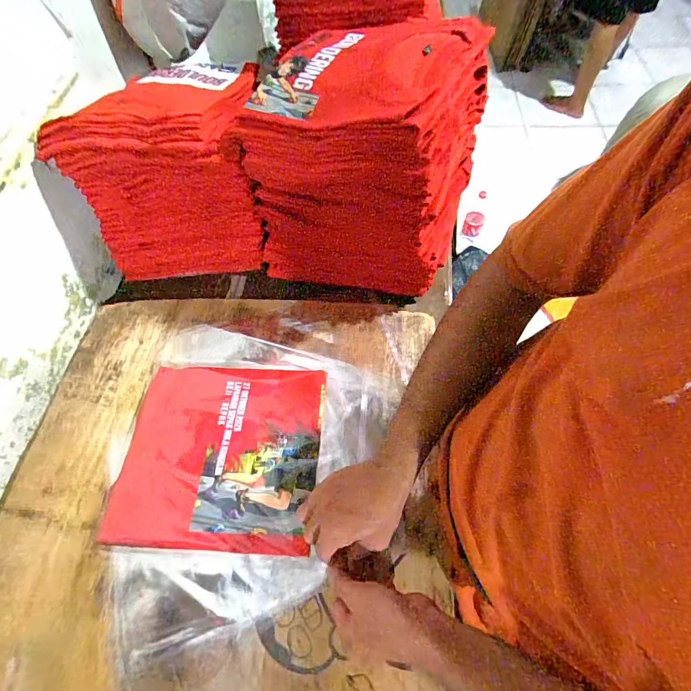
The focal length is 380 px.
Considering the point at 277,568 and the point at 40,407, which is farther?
the point at 40,407

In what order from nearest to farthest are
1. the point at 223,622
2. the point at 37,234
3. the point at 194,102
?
the point at 223,622
the point at 37,234
the point at 194,102

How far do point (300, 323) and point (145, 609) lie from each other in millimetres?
414

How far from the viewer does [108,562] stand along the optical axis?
490mm

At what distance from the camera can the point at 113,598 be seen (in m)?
0.470

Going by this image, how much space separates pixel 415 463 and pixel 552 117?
263.1 cm

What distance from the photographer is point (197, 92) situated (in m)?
0.629

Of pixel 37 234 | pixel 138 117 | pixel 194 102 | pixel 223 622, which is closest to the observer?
pixel 223 622

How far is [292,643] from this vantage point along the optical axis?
44.4 centimetres

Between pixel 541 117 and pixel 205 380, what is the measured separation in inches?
99.86

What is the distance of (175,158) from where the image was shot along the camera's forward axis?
535 millimetres

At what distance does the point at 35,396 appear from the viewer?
589 millimetres

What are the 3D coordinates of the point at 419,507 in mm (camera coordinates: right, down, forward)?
(93, 203, 493)

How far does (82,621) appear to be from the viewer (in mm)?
463

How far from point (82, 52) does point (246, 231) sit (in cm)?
39.3

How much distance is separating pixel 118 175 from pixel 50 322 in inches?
10.17

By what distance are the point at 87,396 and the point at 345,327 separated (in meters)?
0.421

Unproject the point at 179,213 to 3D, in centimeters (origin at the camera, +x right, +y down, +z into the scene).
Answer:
(-27.0, -21.8, 61.9)

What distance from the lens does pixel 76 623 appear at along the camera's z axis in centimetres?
46.3

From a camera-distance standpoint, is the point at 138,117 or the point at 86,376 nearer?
the point at 138,117

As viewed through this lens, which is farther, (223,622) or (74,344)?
(74,344)

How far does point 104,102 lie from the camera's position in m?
0.525

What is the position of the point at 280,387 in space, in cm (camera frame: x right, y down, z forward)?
(-9.6, 6.1, 57.7)
